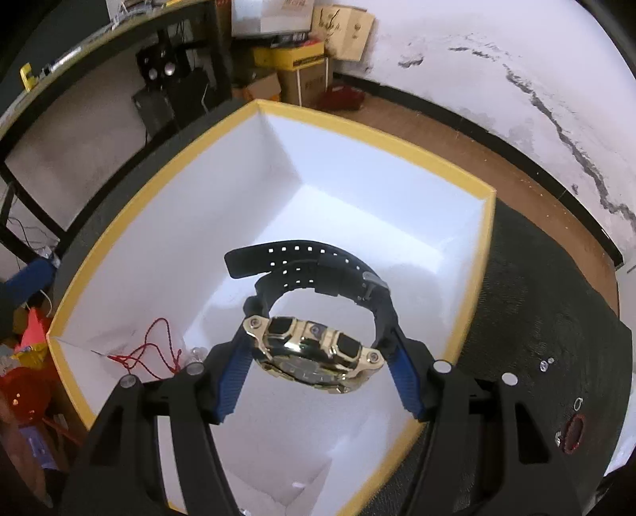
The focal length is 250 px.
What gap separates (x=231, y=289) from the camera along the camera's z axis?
227mm

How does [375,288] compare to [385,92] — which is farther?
[385,92]

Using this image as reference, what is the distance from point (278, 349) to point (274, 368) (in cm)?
1.5

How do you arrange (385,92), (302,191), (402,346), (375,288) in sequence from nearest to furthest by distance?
(402,346)
(375,288)
(302,191)
(385,92)

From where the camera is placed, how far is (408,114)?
1.169m

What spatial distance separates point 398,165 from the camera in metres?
0.187

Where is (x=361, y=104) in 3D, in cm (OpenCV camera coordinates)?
(24.1, -90.4, 119.5)

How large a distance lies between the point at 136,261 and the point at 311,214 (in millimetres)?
187

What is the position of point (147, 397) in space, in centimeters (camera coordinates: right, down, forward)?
(-6.0, 4.8, 5.9)

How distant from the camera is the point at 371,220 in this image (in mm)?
262

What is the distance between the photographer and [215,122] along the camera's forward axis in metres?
0.375

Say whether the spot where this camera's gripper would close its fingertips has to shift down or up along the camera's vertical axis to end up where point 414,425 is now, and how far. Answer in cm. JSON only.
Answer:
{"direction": "down", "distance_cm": 4.1}

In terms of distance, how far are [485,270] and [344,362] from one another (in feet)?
0.794

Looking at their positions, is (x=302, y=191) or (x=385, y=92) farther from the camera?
(x=385, y=92)

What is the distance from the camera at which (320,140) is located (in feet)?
0.696

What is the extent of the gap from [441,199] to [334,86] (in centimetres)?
136.6

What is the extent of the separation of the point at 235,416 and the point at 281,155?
0.273m

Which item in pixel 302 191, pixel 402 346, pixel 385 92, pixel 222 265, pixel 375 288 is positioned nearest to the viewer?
pixel 402 346

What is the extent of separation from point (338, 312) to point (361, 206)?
11.9 centimetres

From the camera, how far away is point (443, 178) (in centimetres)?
16.8

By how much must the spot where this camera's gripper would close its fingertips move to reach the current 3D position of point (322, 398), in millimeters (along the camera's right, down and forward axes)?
(2, 80, 54)

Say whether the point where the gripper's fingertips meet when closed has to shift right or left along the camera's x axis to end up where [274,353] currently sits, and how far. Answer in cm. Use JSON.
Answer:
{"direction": "left", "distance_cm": 1.8}

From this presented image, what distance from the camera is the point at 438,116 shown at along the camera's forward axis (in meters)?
1.126

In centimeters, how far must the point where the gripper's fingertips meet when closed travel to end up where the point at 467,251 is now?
11.7

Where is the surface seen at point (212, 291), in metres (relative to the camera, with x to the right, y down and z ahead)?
(-0.107, 0.030, 0.226)

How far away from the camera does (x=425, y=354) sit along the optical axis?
84mm

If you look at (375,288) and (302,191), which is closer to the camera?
(375,288)
